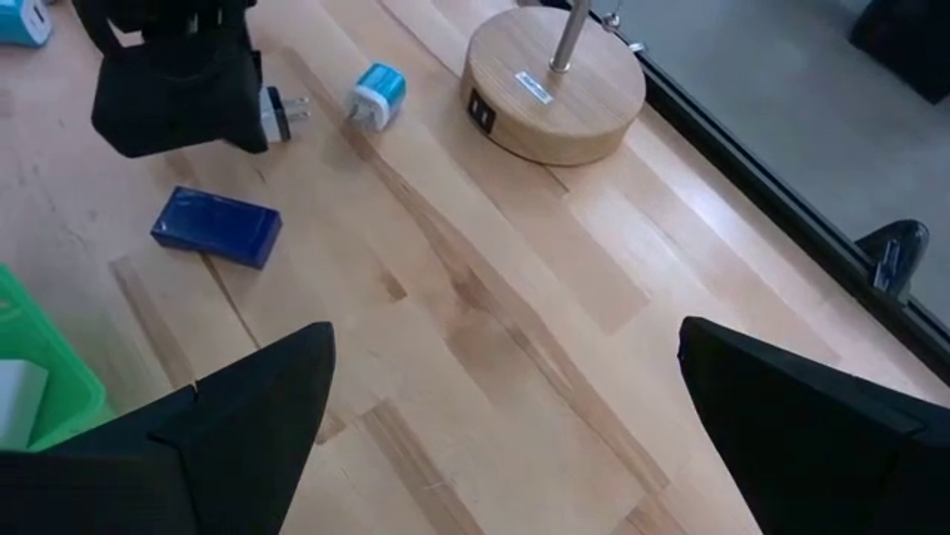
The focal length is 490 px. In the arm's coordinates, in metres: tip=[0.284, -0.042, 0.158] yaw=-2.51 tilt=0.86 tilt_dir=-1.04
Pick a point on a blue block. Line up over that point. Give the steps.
Blue block: pixel (226, 228)
Where the gripper would land: (453, 451)
Offset right in the picture ≈ -0.136 m
Offset up in the picture ≈ 0.114 m
Picture right, in the arm's axes = (cos(yaw), sin(yaw)) = (cos(-2.51), sin(-2.51)) = (-0.807, -0.590)
Picture up, in the arm's axes = (-sin(yaw), cos(yaw)) = (0.590, -0.807)
Move = offset right * picture right + offset up * picture up = -0.136 * (-0.807, -0.590) + 0.114 * (0.590, -0.807) = (0.177, -0.012) m
Target = tip + move = (0.284, -0.042) + (0.177, -0.012) = (0.461, -0.054) m
Distance to move = sqrt(0.177^2 + (-0.012)^2) = 0.177 m
Lined up to begin with (within 0.02 m)? 0.177 >= 0.02, so no
